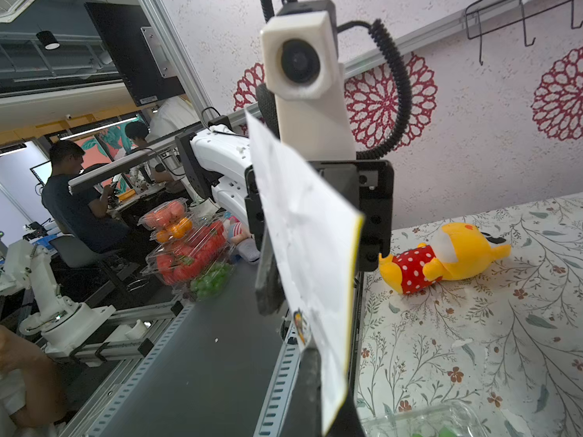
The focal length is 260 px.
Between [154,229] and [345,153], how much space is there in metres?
0.72

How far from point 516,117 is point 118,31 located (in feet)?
3.04

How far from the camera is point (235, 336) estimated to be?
0.58 metres

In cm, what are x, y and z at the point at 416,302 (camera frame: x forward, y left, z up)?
(44.2, -22.2, -13.8)

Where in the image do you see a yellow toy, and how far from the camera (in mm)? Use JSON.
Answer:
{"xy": [445, 254], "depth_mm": 406}

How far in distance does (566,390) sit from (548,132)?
49.2cm

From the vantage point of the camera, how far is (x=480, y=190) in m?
0.60

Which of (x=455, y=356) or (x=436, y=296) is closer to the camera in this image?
(x=455, y=356)

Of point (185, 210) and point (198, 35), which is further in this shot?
point (185, 210)

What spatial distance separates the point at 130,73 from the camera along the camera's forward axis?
69.9cm

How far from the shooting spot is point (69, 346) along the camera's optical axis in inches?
31.45

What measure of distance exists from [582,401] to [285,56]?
421mm

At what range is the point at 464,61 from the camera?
1.618ft

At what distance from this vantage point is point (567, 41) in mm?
428

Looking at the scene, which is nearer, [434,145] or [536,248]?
[536,248]

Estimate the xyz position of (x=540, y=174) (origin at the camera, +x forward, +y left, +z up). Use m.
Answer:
(0.542, -0.574, 0.095)

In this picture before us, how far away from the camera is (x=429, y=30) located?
0.47 metres

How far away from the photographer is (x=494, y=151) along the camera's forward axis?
1.806 feet
